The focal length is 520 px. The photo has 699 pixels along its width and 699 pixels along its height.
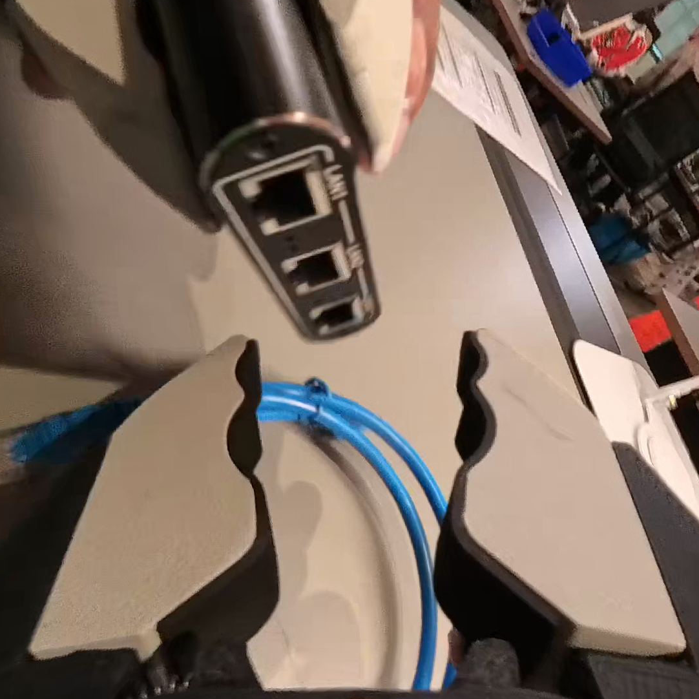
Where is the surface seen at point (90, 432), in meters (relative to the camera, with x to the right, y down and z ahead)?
(-0.070, 0.023, 0.144)

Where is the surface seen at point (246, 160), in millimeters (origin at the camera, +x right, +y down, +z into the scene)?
(-14, -26, 75)

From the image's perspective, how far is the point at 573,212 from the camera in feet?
2.020

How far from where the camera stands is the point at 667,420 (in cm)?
47.9

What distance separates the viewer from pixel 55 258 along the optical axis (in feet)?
0.577

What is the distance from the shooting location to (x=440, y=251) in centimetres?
35.2

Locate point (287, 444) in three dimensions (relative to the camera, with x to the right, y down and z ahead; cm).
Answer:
(-2.3, 3.7, 19.8)

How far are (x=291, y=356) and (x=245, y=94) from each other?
0.501 feet

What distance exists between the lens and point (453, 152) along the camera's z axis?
452 millimetres

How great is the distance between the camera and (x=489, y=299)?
366 millimetres

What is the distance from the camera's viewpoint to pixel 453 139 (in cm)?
46.7

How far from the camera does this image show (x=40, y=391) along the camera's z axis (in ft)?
0.500

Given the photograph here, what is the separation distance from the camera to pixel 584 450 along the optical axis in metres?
0.088
